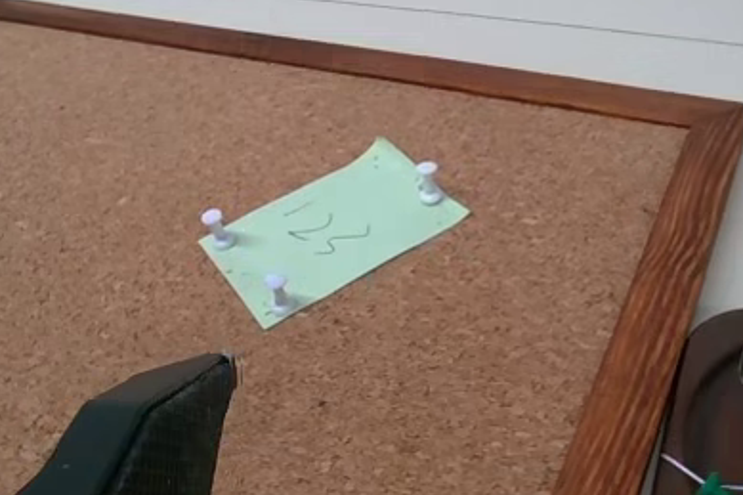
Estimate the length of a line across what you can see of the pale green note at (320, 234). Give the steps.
True span: about 7.0 cm
Edge pixels: (231, 285), (415, 182)
Apparent span = sqrt((415 - 231)^2 + (285 - 182)^2) = 211 px
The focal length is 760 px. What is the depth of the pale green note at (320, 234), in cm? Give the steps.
Distance from the camera = focal length * true span / apparent span = 760 * 7.0 / 211 = 25.2 cm
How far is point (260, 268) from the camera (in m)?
0.234
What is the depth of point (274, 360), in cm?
20.9
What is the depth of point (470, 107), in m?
0.283
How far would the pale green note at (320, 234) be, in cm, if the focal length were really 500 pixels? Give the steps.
Distance from the camera = focal length * true span / apparent span = 500 * 7.0 / 211 = 16.6 cm
